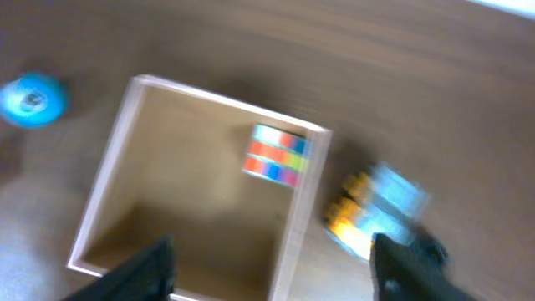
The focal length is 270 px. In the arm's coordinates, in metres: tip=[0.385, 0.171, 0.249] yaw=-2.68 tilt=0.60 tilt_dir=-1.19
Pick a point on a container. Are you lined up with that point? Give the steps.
Container: pixel (173, 188)
Spot straight below the gripper: (253, 210)
Offset right in the image ~ -0.104 m
Offset up in the image ~ 0.027 m
Image right, in the arm's axes = (cos(yaw), sin(yaw)) = (cos(-2.68), sin(-2.68)) = (-0.895, -0.445)
Image up, in the arm's axes = (-sin(yaw), cos(yaw)) = (0.445, -0.895)
Move = offset right * image right + offset up * image up = -0.104 * (-0.895, -0.445) + 0.027 * (0.445, -0.895) = (0.105, 0.022) m
New position = tip + move = (0.385, 0.171) + (0.105, 0.022) = (0.490, 0.193) m
Length of the move = sqrt(0.105**2 + 0.022**2) = 0.107 m
Lined up (within 0.02 m)? 0.107 >= 0.02, so no
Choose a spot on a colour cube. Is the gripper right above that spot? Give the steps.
Colour cube: pixel (276, 160)
Spot straight below the gripper: (253, 210)
Offset right in the image ~ 0.024 m
Offset up in the image ~ 0.059 m
Image right, in the arm's axes = (cos(yaw), sin(yaw)) = (cos(-2.68), sin(-2.68)) = (-0.895, -0.445)
Image up, in the arm's axes = (-sin(yaw), cos(yaw)) = (0.445, -0.895)
Move = offset right * image right + offset up * image up = 0.024 * (-0.895, -0.445) + 0.059 * (0.445, -0.895) = (0.005, -0.063) m
New position = tip + move = (0.385, 0.171) + (0.005, -0.063) = (0.390, 0.108) m
Length of the move = sqrt(0.005**2 + (-0.063)**2) = 0.063 m
Lined up (within 0.02 m)? 0.063 >= 0.02, so no
